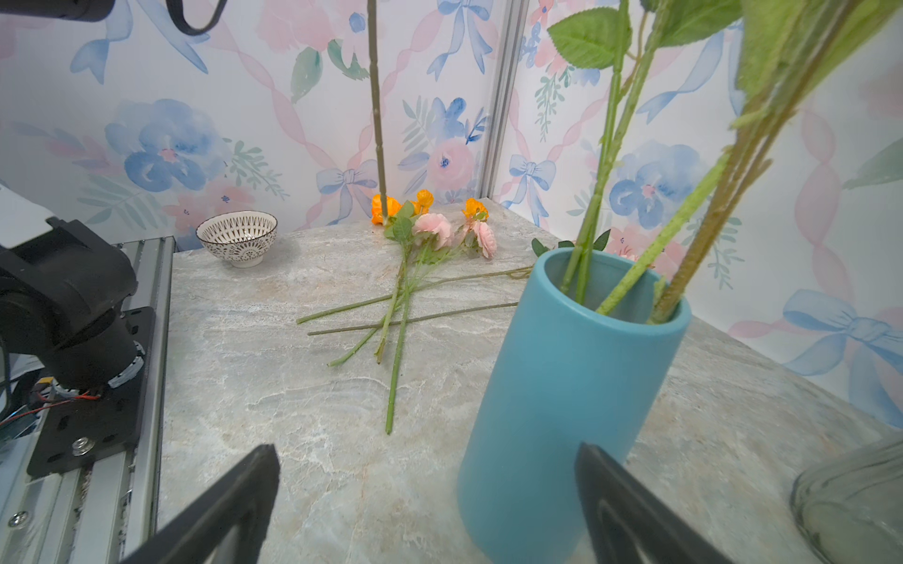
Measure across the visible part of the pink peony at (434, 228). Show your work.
Real span ~ 7.1 cm
Opposite edges: (418, 217), (451, 239)
Span in pixels = sqrt((451 - 418)**2 + (239 - 217)**2) = 40 px
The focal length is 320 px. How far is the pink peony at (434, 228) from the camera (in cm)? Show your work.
Distance = focal length * real span / span in pixels = 320 * 7.1 / 40 = 56.8 cm
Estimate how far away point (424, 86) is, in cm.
67.8
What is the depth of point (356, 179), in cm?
70.0
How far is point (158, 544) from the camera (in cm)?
6.0
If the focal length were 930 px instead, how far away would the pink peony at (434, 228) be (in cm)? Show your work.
Distance = focal length * real span / span in pixels = 930 * 7.1 / 40 = 165.1 cm
